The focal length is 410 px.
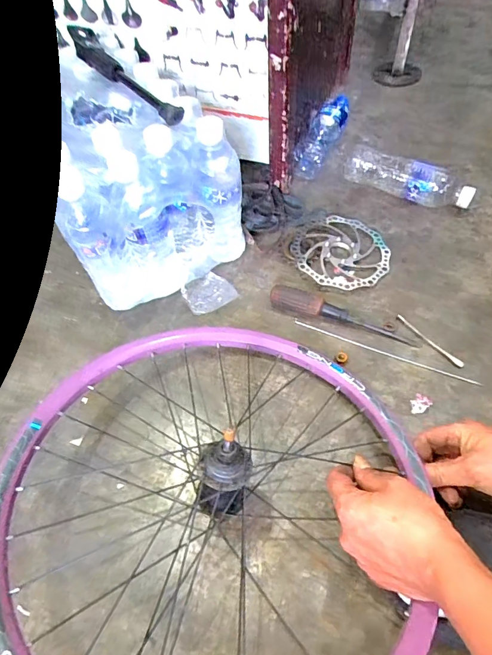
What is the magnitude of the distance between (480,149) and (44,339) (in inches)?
32.95

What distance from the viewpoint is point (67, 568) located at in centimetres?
42.5

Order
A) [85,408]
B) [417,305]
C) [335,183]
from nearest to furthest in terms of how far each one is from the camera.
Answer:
[85,408] < [417,305] < [335,183]

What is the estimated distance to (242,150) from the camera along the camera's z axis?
768 millimetres

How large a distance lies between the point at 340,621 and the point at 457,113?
0.92m

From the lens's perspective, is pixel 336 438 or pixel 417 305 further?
pixel 417 305

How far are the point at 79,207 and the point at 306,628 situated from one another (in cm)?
50.1

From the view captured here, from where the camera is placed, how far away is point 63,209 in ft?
1.54

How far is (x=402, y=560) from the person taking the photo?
318 mm

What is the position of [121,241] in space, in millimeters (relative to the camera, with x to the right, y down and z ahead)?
(-157, -108, 518)

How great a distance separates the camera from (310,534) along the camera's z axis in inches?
17.30

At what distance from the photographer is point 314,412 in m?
0.52

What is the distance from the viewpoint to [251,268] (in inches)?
25.79

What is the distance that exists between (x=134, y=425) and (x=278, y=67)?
0.51 metres

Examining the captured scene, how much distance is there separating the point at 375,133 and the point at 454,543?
0.78 meters

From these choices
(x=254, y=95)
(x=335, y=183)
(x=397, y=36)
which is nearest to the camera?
(x=254, y=95)

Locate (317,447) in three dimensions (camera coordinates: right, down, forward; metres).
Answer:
(0.086, 0.143, 0.492)

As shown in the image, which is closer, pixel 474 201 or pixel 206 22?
pixel 206 22

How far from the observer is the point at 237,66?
2.085 ft

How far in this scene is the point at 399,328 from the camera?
571mm

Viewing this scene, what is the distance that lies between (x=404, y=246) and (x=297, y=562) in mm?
487

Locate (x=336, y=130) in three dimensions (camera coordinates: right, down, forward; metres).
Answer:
(0.177, -0.386, 0.803)
